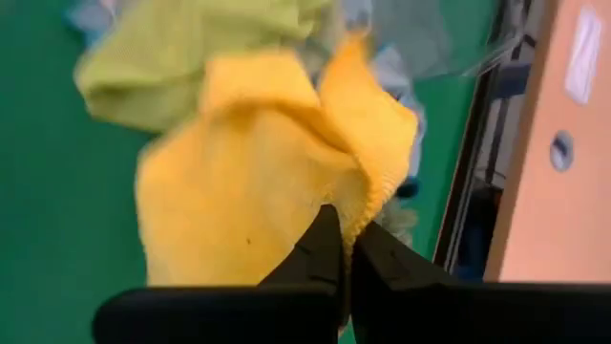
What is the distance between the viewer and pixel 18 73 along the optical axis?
0.905 ft

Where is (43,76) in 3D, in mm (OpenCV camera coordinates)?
(-241, -88, 283)

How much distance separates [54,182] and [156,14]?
183 millimetres

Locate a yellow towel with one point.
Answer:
(276, 162)

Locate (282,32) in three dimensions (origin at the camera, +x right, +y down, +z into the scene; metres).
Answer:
(-0.024, -0.147, 0.326)

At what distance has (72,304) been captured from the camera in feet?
0.96

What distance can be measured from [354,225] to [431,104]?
17.91 inches

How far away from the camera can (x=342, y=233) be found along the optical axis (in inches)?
3.30

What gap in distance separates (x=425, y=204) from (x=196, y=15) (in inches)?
15.66

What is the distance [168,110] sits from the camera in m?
0.31

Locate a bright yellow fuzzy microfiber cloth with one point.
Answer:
(257, 162)

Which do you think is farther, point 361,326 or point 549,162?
point 549,162

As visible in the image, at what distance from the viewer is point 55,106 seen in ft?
0.94

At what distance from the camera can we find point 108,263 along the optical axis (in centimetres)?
30.4

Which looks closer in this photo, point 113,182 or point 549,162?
point 113,182

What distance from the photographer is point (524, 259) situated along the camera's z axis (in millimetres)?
548

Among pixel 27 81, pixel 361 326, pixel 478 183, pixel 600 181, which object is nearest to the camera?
pixel 361 326

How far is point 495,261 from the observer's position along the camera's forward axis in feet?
1.75

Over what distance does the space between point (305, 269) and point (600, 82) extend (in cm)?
88.1
